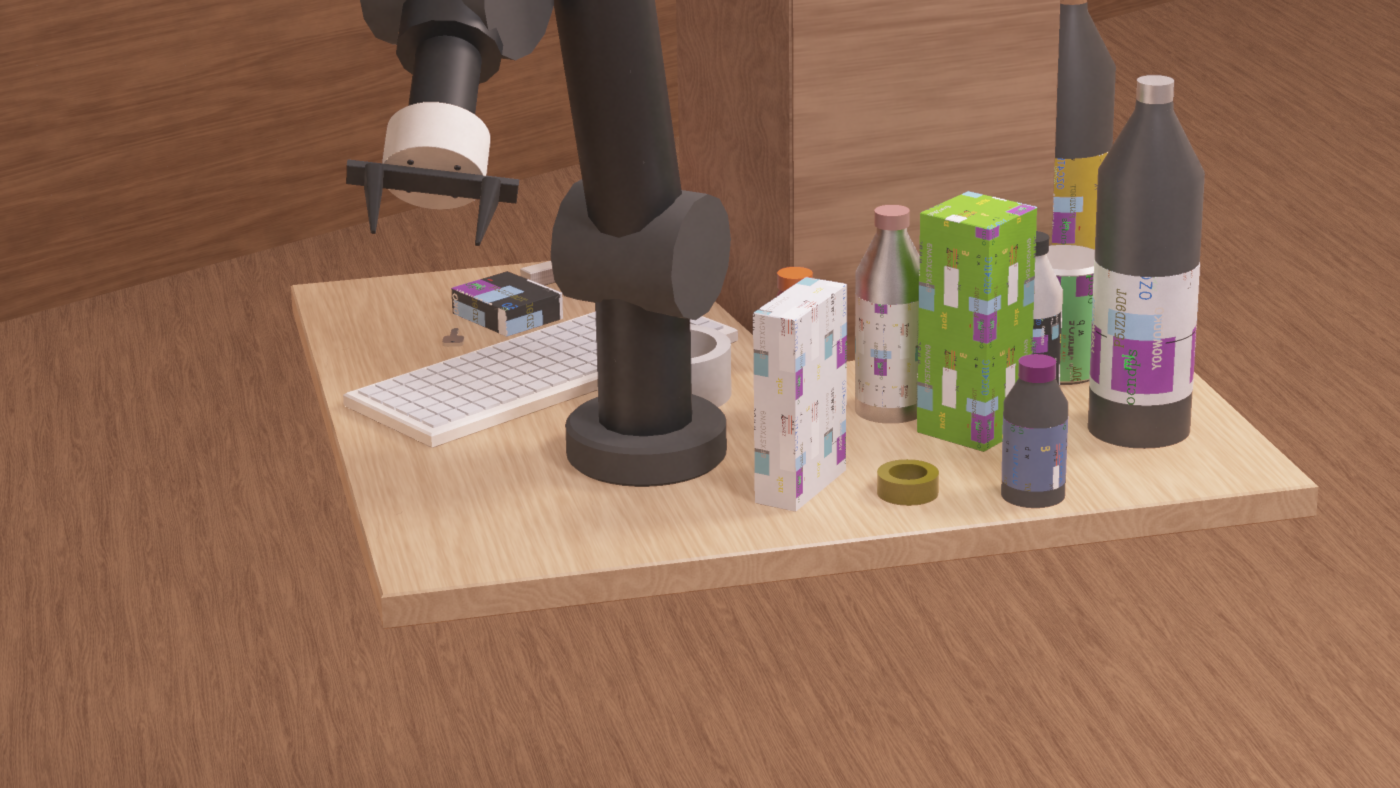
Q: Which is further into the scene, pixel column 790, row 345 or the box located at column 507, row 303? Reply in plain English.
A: The box located at column 507, row 303, by depth.
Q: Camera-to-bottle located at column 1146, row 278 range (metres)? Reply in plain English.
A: 2.29 metres from the camera.
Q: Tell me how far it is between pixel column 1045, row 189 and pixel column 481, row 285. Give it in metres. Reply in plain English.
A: Approximately 0.55 metres.
